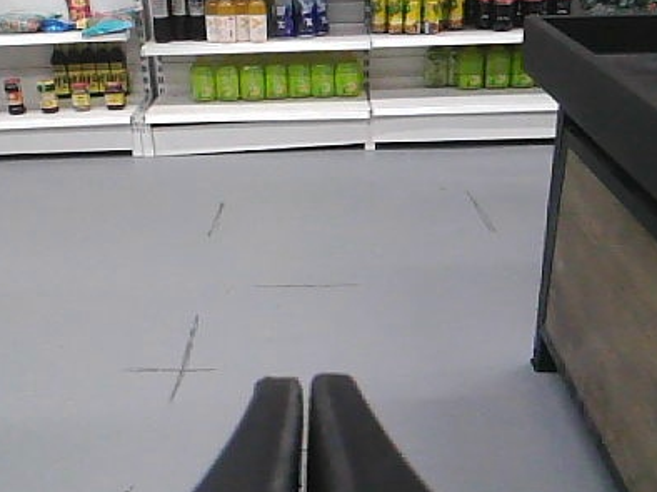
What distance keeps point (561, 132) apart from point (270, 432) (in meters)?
1.576

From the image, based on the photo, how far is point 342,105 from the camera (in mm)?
3235

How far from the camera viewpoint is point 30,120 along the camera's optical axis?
10.430 ft

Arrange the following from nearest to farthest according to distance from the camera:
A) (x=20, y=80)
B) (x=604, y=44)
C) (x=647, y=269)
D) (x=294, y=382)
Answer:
(x=294, y=382) → (x=647, y=269) → (x=604, y=44) → (x=20, y=80)

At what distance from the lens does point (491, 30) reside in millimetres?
3187

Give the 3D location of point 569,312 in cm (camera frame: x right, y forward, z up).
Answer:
(44.9, 156.9, -12.5)

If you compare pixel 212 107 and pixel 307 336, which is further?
pixel 212 107

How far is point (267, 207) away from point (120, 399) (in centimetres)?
108.6

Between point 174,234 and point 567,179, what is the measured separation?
131.7 cm

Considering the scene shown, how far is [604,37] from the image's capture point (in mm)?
1577

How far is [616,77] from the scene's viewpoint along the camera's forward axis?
1123 millimetres

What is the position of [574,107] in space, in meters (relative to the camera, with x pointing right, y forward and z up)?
(0.380, 1.295, 0.215)

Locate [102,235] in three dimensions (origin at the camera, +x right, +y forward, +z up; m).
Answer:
(-0.691, 2.503, 0.030)

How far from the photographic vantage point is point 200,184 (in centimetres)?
291.0

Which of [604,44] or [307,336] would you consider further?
[307,336]

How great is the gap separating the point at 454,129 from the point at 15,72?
1835 mm

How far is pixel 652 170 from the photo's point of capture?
1.000 m

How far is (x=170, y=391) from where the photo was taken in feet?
5.731

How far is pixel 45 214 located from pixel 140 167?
50.4 cm

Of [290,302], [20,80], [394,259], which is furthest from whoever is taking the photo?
[20,80]

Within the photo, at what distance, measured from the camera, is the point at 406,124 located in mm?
3183

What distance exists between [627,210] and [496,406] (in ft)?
1.911

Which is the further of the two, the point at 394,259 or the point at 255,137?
the point at 255,137
